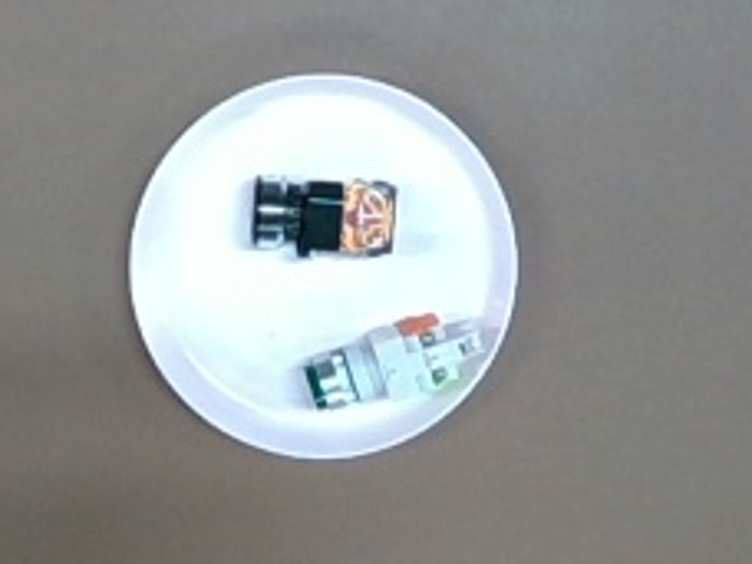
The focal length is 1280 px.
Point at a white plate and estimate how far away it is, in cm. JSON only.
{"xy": [232, 318], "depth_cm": 62.9}
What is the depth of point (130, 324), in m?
0.635
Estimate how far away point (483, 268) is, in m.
0.621
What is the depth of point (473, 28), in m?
0.614
